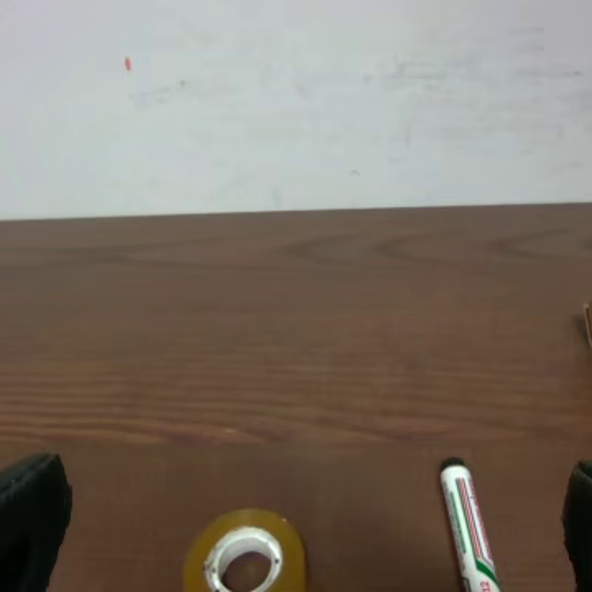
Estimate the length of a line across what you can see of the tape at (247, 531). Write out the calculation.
True span ≈ 5.3 cm
Opposite edges: (189, 550), (303, 550)
Span in pixels = 303 − 189 = 114 px
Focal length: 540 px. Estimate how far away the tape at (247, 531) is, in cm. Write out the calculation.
Distance from the camera = focal length × true span ÷ span in pixels = 540 × 5.3 ÷ 114 = 25.1 cm
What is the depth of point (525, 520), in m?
0.27
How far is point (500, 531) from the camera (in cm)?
26.5
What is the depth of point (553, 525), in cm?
26.7
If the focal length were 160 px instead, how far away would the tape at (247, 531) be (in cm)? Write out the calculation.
Distance from the camera = focal length × true span ÷ span in pixels = 160 × 5.3 ÷ 114 = 7.4 cm
